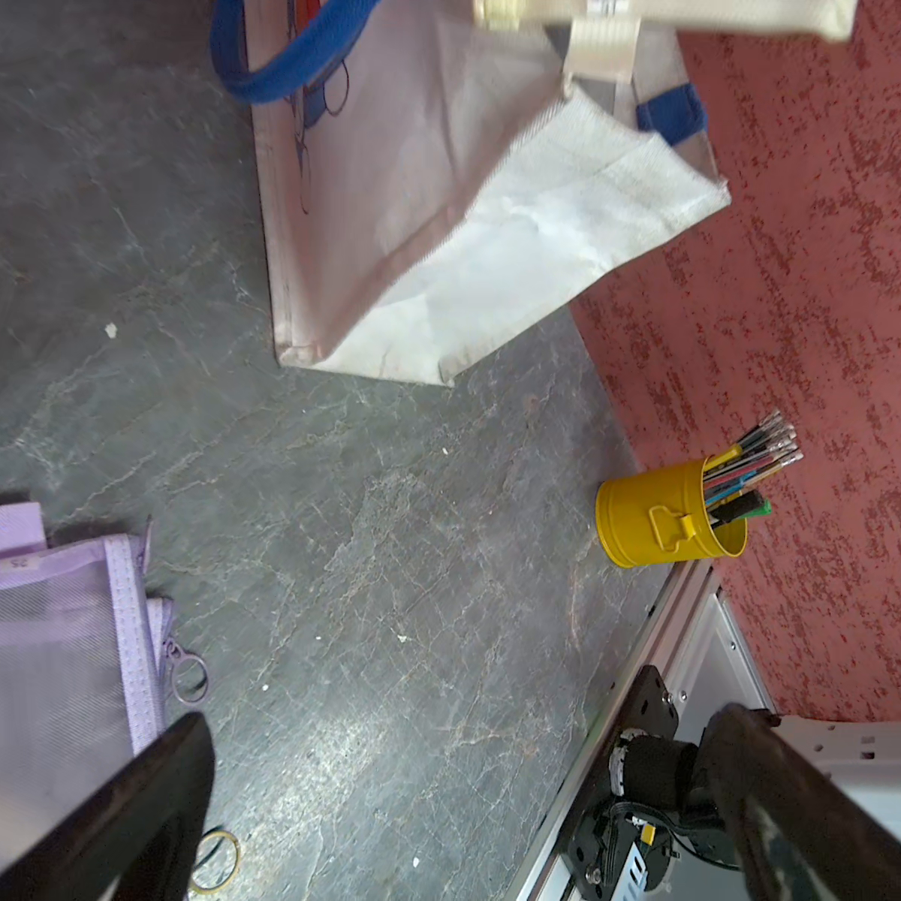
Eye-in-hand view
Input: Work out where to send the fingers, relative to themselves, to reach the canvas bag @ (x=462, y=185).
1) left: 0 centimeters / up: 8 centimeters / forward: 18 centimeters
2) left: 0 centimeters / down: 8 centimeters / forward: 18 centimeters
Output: 1
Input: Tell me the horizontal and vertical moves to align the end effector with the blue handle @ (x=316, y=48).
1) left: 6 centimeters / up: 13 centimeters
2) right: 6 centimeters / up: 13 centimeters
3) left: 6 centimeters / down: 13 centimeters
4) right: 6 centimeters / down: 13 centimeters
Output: 1
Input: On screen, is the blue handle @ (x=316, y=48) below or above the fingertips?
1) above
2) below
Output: 1
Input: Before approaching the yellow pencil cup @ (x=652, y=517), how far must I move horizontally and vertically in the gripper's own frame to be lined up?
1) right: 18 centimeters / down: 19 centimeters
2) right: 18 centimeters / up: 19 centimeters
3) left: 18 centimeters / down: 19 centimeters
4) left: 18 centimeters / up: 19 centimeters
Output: 1
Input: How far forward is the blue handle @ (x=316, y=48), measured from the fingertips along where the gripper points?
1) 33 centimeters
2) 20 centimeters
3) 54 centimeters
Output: 2
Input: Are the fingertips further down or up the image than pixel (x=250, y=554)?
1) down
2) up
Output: 1
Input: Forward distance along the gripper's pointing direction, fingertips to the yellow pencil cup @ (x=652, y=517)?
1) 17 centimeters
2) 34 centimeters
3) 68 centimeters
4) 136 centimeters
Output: 2
